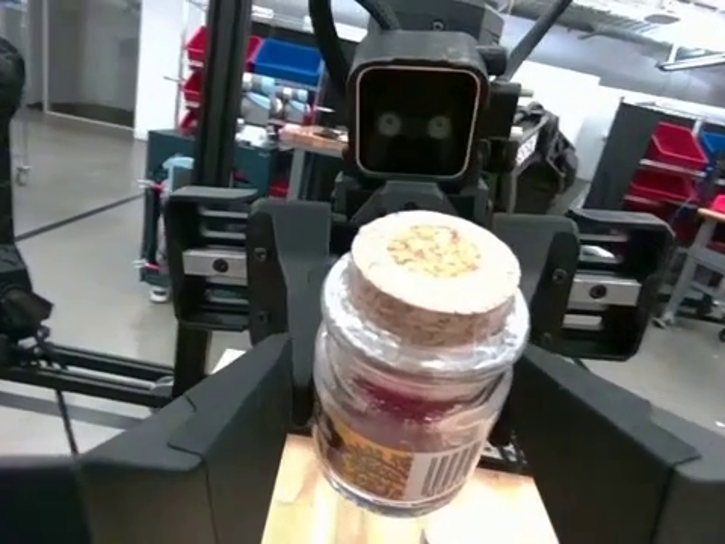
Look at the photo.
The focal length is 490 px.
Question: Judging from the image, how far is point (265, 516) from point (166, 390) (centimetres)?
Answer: roughly 61.4 centimetres

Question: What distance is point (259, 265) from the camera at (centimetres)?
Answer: roughly 16.7 centimetres

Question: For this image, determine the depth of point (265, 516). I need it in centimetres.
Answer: roughly 8.5 centimetres

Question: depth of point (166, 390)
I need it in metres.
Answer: roughly 0.639 metres

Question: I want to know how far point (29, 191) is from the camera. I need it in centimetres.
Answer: roughly 392.6 centimetres

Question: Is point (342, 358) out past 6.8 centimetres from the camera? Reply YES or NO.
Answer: YES

